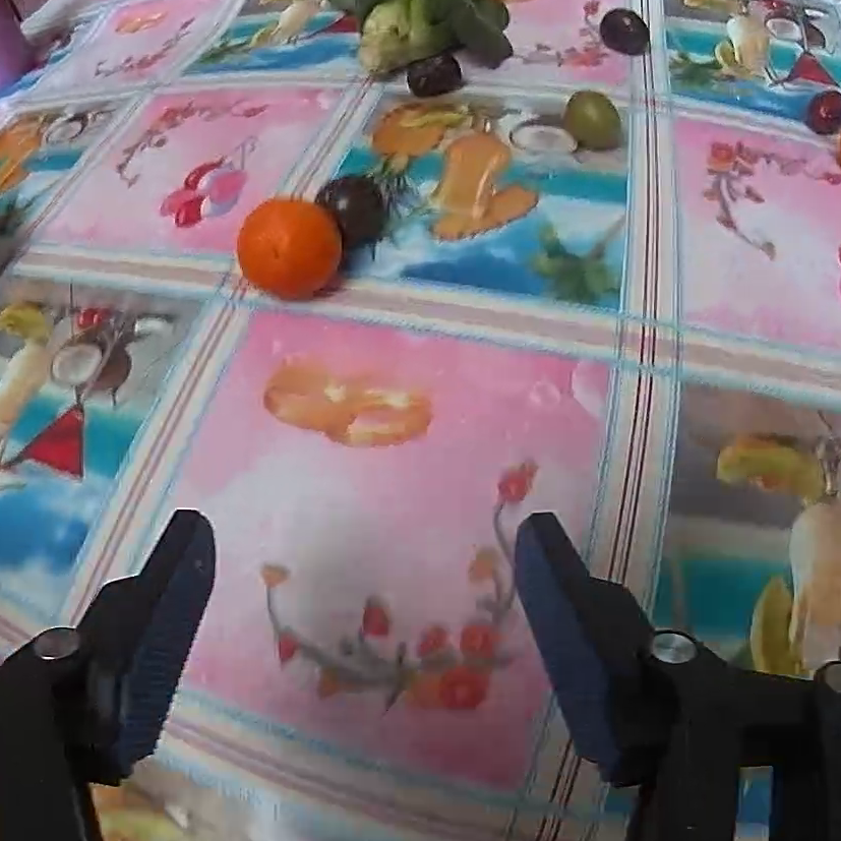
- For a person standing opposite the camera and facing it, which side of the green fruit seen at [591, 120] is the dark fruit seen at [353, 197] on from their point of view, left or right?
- Right
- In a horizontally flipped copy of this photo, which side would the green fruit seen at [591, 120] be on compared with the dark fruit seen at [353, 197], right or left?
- Left
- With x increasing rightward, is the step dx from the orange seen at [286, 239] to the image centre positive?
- Yes
